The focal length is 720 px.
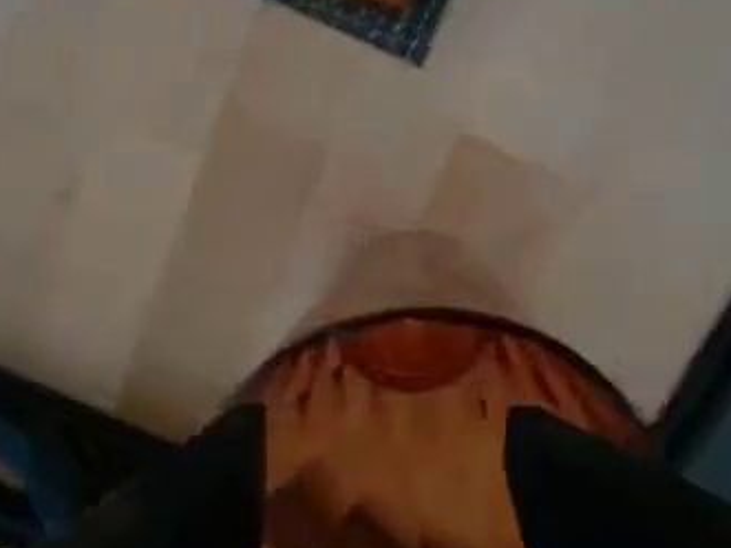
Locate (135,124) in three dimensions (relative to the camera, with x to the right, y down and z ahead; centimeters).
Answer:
(-8.6, -5.5, 26.3)

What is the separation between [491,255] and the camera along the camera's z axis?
0.27 metres

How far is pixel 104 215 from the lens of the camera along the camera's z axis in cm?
27.0

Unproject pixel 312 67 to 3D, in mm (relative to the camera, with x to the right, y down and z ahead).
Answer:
(-19, -73, 258)

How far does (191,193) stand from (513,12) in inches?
5.17

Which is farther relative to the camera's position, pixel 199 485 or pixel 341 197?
pixel 341 197

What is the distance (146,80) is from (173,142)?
0.02 metres

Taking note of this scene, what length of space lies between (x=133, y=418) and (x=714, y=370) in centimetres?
22.7

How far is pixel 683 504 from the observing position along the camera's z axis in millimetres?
72

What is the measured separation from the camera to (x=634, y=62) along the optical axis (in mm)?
256

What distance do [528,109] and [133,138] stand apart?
5.67 inches

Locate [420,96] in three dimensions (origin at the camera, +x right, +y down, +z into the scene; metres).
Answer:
(0.019, -0.063, 0.260)

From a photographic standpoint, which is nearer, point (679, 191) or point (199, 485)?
point (199, 485)

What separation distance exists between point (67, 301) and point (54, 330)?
1.4 centimetres

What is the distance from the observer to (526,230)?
0.884 feet

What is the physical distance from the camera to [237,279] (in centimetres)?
27.5

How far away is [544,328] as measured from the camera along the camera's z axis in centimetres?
27.6

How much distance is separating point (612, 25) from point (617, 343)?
0.11 metres

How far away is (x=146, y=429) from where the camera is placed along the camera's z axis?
28.6 centimetres

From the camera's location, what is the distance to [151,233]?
0.27 m

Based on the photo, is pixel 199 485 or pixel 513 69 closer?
pixel 199 485
